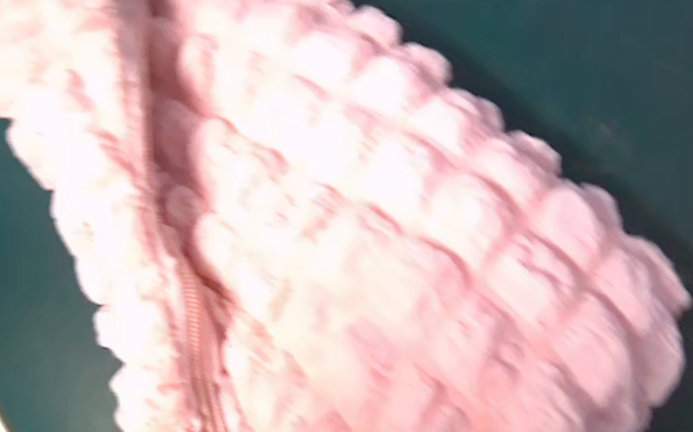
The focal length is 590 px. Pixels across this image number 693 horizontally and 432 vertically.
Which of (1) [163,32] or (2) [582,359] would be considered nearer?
(2) [582,359]

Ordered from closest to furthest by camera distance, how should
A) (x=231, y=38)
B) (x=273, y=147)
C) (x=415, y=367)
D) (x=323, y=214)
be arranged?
1. (x=415, y=367)
2. (x=323, y=214)
3. (x=273, y=147)
4. (x=231, y=38)

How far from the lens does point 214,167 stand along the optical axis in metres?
0.214

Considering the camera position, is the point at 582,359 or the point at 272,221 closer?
the point at 582,359

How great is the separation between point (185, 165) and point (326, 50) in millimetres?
63

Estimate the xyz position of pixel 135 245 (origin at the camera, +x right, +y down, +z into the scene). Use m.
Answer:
(-0.071, 0.009, 0.195)

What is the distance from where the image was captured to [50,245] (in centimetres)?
28.7

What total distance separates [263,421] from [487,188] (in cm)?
9.3

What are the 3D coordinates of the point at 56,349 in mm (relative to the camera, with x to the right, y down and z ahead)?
(-139, 59, 269)

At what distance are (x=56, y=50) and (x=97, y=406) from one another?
0.141m

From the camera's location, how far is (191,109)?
9.23 inches

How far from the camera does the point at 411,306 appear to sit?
16.9 centimetres

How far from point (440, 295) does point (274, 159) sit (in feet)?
0.250

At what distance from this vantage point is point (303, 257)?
0.184m

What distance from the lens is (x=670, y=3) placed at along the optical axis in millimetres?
252

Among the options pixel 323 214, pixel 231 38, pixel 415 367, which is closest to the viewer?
pixel 415 367

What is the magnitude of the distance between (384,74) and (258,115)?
4.6cm

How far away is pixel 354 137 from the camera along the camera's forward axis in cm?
19.9

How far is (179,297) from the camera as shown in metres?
0.187

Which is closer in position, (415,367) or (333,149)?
(415,367)

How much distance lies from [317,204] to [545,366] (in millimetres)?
82

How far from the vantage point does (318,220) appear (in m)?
0.188

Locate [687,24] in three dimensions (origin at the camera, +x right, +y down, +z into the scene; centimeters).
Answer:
(12.9, -6.6, 24.9)
